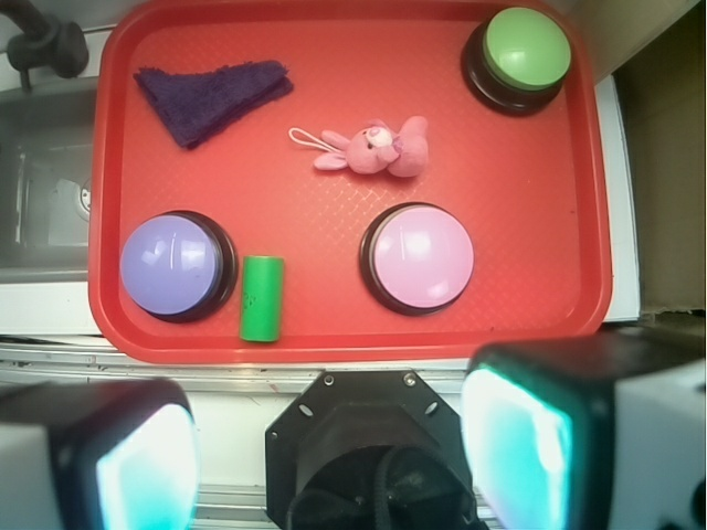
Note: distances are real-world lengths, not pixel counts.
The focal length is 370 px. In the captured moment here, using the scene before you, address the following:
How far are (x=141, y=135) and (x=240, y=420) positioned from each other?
10.85 inches

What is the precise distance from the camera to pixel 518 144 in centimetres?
33.8

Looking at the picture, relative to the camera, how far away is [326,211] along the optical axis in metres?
0.328

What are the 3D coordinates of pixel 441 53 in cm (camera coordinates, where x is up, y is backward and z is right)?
(20.9, -34.0, 10.1)

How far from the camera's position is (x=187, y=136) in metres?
0.322

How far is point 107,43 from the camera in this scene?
32.2 centimetres

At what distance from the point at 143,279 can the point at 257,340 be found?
3.94 inches

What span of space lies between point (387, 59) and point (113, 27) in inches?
10.80

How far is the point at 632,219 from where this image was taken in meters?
0.354

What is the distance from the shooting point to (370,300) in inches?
12.76

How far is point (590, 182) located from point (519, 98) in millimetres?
103

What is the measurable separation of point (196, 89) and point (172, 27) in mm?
75

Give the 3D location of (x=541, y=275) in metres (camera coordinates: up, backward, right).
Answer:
(-0.005, -0.332, 0.191)

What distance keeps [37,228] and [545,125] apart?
19.70 inches

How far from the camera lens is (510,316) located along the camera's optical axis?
328mm

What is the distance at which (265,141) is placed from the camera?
33.1cm

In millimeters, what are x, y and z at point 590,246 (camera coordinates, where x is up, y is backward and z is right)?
(22, -327, 237)

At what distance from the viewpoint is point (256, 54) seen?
33.6 cm
